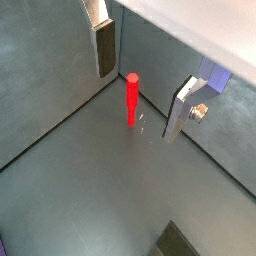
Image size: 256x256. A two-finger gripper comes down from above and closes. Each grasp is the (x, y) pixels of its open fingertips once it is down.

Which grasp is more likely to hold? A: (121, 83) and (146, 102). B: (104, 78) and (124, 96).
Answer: A

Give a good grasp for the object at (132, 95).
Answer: [[120, 93], [142, 95]]

